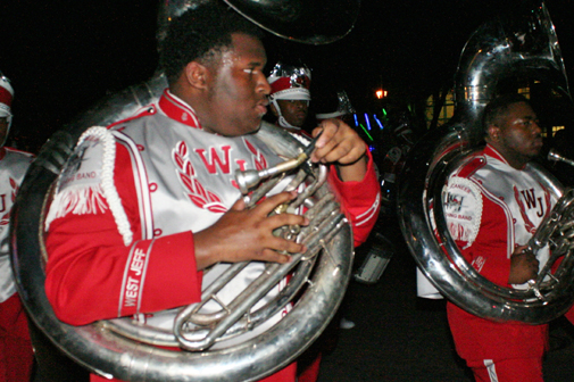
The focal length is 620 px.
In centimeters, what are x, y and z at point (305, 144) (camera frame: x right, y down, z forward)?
(6, -16, 216)

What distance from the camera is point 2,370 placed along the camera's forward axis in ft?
10.8

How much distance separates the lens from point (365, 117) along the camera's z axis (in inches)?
678

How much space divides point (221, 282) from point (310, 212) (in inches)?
12.6

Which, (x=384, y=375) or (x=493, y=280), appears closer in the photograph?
(x=493, y=280)

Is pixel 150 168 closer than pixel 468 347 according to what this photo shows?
Yes

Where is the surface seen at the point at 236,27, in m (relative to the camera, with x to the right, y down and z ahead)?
(-0.14, -0.47, 1.83)

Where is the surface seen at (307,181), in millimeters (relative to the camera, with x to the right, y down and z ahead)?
(67, -31, 2001)

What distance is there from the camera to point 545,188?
3195 mm

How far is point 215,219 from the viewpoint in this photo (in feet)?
5.65

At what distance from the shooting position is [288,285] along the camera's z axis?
6.01ft

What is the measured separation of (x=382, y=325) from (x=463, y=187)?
405 cm

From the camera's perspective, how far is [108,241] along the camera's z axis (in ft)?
5.10

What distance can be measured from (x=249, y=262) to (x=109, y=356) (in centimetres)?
40

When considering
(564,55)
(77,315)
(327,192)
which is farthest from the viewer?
(564,55)

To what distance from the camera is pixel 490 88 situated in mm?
3330

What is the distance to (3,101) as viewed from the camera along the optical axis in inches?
142

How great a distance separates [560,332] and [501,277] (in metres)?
3.70

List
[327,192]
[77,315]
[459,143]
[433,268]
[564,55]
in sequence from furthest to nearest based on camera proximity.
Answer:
1. [564,55]
2. [459,143]
3. [433,268]
4. [327,192]
5. [77,315]

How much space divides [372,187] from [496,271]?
3.85ft

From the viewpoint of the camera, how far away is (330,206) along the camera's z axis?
1729mm

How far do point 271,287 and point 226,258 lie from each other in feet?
0.63

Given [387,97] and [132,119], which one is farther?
[387,97]
